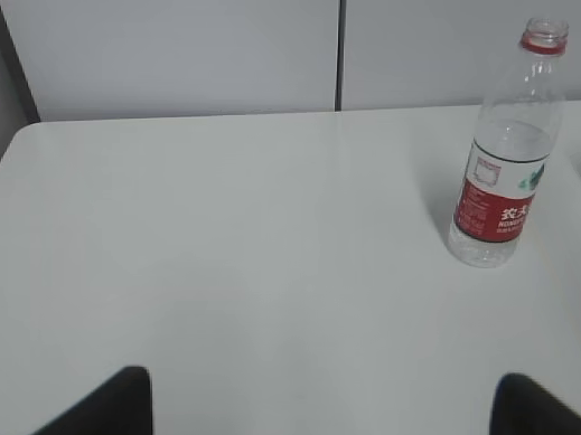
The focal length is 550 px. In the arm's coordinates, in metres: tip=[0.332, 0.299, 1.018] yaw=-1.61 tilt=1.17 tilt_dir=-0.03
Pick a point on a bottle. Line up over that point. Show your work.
Bottle: pixel (522, 111)
Going straight down, the gripper lands: below the image
Error right in the image ~ 0.147 m
Error up in the image ~ 0.311 m
Image right, in the arm's axes = (cos(yaw), sin(yaw)) = (cos(-1.61), sin(-1.61)) = (-0.039, -0.999)
Image up, in the arm's axes = (-sin(yaw), cos(yaw)) = (0.999, -0.039)
Move = error right * image right + error up * image up = 0.147 * (-0.039, -0.999) + 0.311 * (0.999, -0.039) = (0.305, -0.159) m
New position = tip + move = (0.332, 0.299) + (0.305, -0.159) = (0.637, 0.140) m
Distance to move = sqrt(0.305**2 + (-0.159)**2) = 0.344 m
Already lined up (within 0.02 m)? 0.344 >= 0.02, so no
